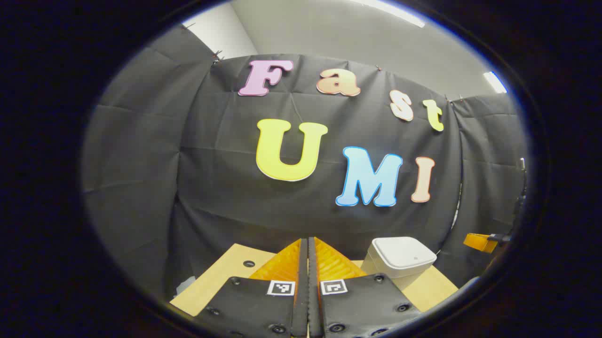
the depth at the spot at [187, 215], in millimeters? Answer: 685 millimeters
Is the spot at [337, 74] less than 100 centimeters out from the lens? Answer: Yes
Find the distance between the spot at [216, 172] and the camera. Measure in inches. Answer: 26.9 inches
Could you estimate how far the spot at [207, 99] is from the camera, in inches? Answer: 27.3 inches
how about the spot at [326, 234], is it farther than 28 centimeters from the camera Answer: Yes
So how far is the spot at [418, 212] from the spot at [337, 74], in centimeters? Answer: 100.3 centimeters
